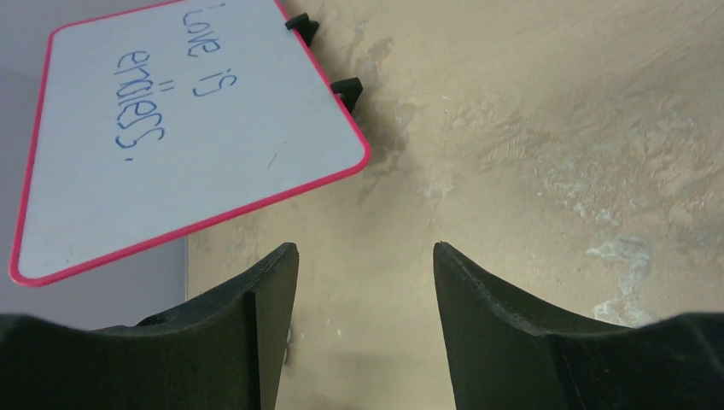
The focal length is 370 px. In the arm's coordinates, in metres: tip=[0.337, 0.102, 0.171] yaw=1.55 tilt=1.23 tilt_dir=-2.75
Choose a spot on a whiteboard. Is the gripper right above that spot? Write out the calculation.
Whiteboard: at (195, 124)
Going straight down, the gripper lands at: (539, 256)
Offset right in the picture ≈ -0.260 m
Offset up in the picture ≈ 0.132 m
Picture right, in the arm's axes = (cos(yaw), sin(yaw)) = (cos(1.55), sin(1.55)) = (0.021, 1.000)
Picture up, in the arm's axes = (-sin(yaw), cos(yaw)) = (-1.000, 0.021)
Move = offset right × picture right + offset up × picture up = -0.260 × (0.021, 1.000) + 0.132 × (-1.000, 0.021) = (-0.137, -0.257) m
Goal = tip + move = (0.337, 0.102) + (-0.137, -0.257) = (0.200, -0.155) m
Length of the move = √((-0.137)² + (-0.257)²) = 0.291 m
Lined up (within 0.02 m)? 0.291 ≥ 0.02, so no
